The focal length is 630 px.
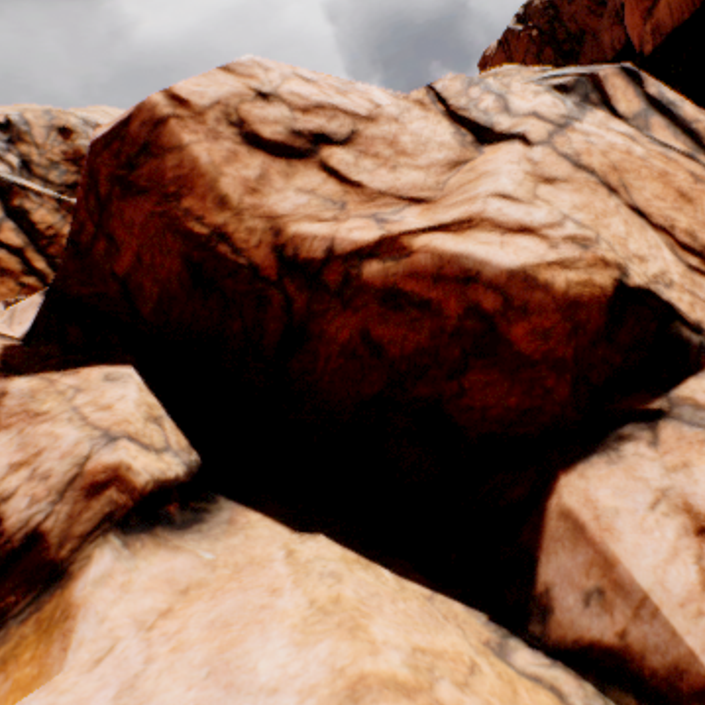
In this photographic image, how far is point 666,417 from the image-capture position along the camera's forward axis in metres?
5.32

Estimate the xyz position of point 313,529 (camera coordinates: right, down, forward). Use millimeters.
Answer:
(-288, 1500, 5754)

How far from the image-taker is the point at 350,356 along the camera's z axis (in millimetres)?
6296

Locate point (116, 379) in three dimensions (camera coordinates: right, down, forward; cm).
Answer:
(-215, 21, 631)

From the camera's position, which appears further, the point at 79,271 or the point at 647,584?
the point at 79,271

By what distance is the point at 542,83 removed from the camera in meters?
9.34

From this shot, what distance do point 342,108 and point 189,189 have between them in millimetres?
2511

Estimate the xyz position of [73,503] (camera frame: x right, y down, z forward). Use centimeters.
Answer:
(-199, 107, 509)

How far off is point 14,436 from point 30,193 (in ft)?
146

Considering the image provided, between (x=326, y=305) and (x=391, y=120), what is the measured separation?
11.0 ft

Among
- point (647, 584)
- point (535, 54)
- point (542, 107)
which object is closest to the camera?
point (647, 584)

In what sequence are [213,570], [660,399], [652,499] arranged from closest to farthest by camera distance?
[652,499]
[213,570]
[660,399]

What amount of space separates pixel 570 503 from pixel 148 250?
503cm

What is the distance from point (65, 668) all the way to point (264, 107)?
19.7 ft

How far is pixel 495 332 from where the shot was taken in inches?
220

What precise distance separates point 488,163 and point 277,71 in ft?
10.4

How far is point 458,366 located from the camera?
571 cm

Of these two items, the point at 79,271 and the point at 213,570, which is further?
the point at 79,271

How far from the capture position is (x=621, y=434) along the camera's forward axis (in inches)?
210

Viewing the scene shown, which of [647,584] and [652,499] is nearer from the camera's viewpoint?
[647,584]

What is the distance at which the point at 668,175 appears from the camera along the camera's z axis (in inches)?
310

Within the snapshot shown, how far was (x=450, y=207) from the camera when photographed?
6674mm

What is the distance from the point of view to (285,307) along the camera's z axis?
6.40m
